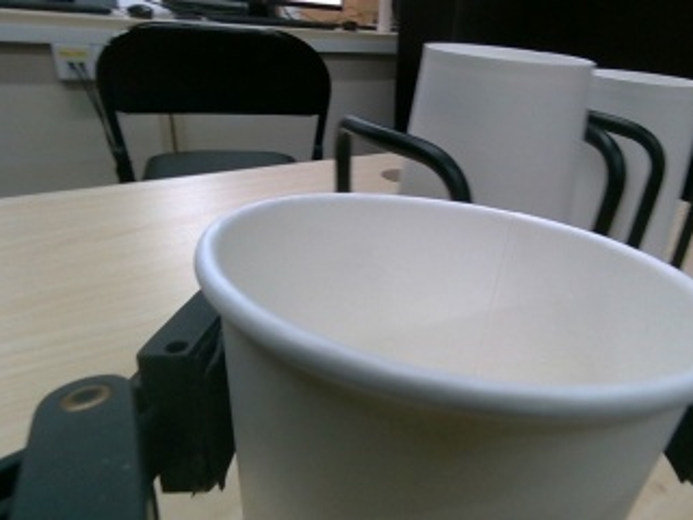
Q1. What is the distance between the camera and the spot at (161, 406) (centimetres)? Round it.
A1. 7

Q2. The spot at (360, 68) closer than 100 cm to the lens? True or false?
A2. False

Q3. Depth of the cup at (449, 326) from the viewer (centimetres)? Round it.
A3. 10

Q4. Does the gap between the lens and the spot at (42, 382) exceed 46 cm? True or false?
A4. False

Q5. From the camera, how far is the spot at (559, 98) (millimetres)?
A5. 130

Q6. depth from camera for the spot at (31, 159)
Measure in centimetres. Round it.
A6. 126

